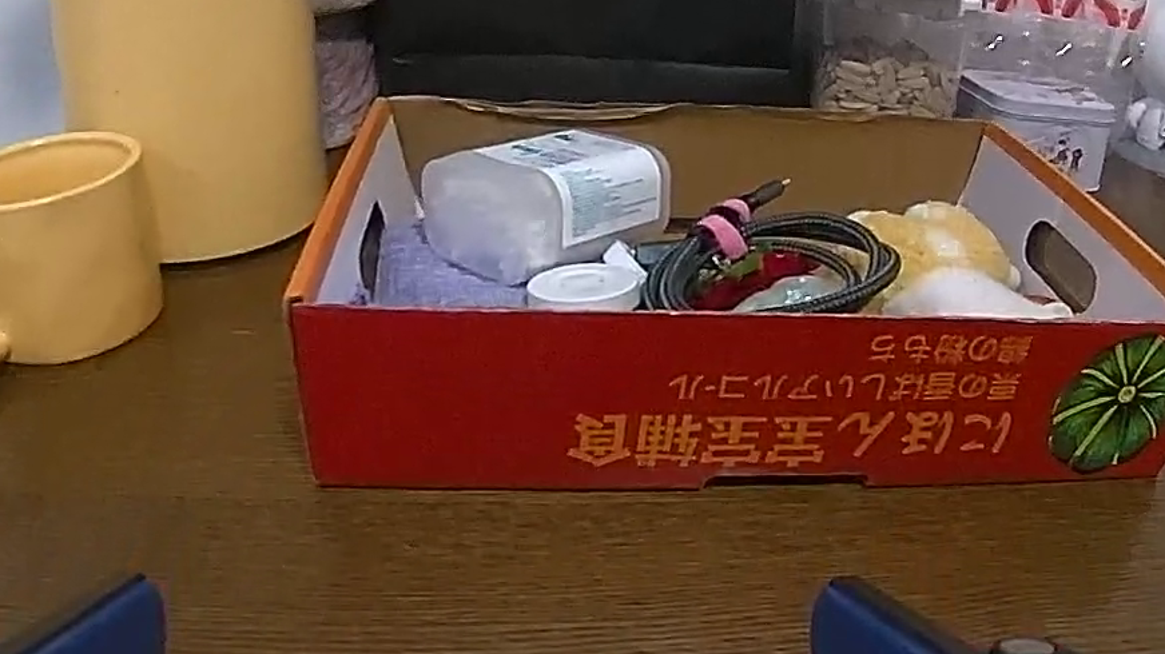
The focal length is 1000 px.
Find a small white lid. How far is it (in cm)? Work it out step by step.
Location: (596, 280)
Opposite edges: (527, 287), (641, 287)
Span in pixels = 641 - 527 = 114 px
True span ≈ 4.1 cm
Distance = focal length × true span / span in pixels = 1000 × 4.1 / 114 = 36.0 cm
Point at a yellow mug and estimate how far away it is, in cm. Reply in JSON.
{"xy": [47, 238], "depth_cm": 37.9}
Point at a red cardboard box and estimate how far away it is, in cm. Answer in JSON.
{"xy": [410, 395], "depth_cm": 31.0}
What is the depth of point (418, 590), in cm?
29.3
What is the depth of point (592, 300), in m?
0.340
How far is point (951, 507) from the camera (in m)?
0.318
